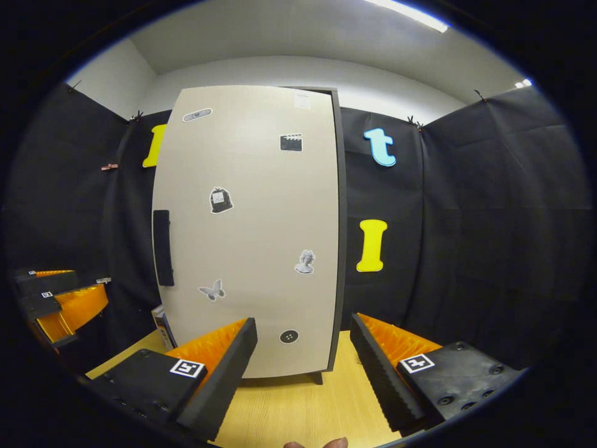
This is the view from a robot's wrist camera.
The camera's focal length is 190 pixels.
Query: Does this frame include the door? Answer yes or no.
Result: yes
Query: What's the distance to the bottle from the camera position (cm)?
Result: The camera can't see the bottle from here.
